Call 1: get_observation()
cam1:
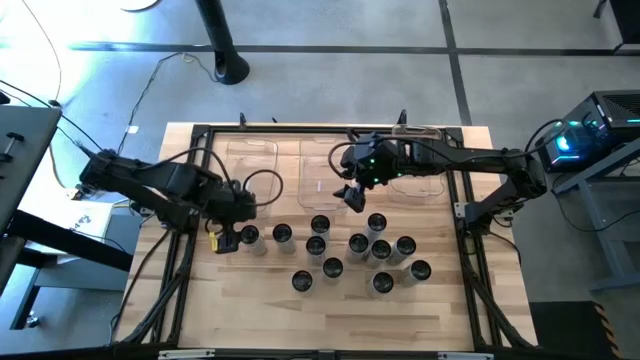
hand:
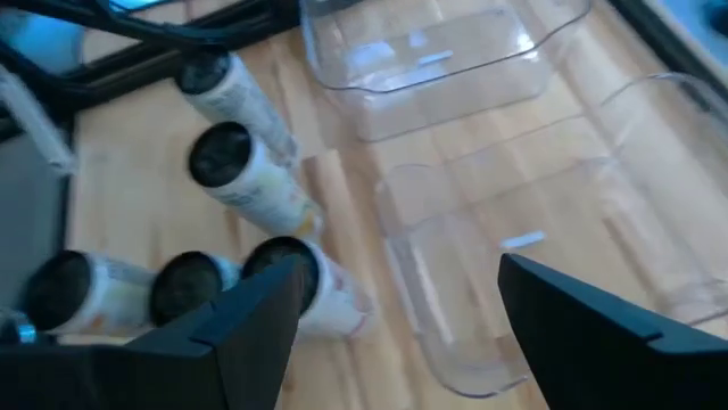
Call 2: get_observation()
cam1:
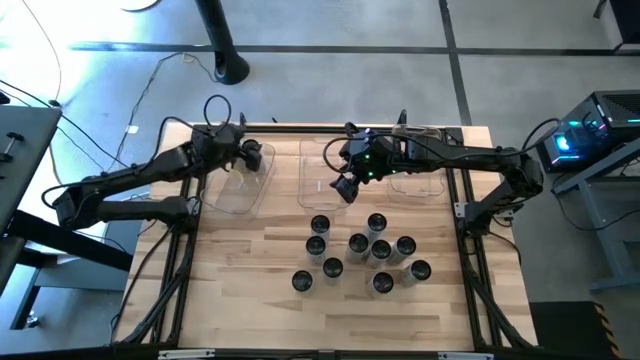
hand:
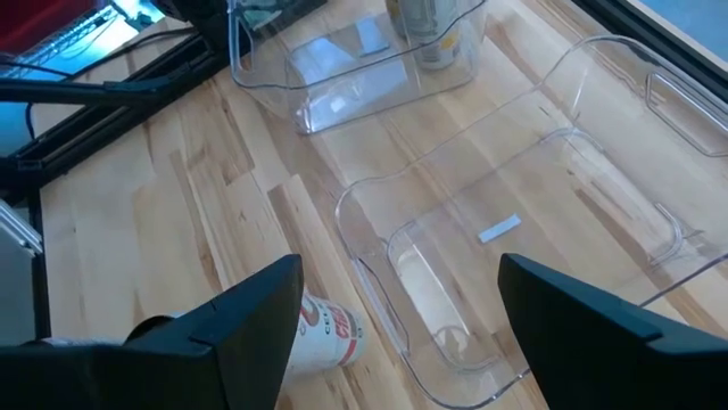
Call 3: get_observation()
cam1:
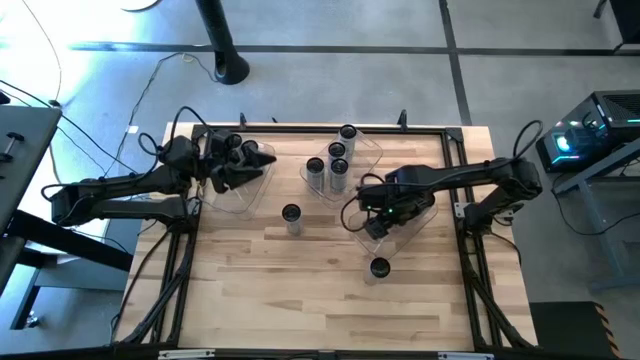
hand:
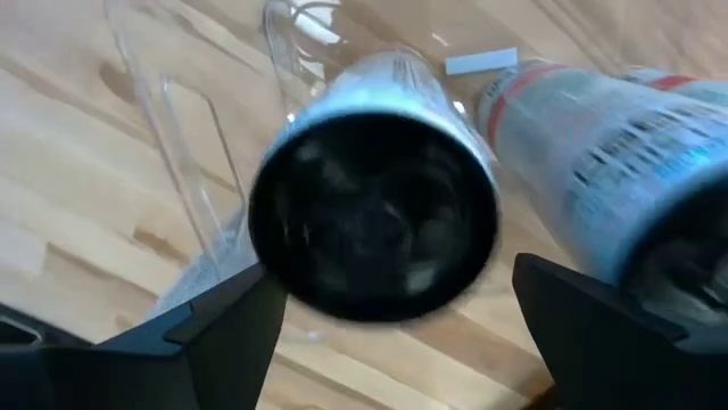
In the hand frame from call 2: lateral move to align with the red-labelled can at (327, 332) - Left 1.6 in
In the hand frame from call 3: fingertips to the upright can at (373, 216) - 1.2 in
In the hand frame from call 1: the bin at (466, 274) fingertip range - 10.2 in
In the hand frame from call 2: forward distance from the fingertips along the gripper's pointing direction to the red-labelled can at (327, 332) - 4.4 in
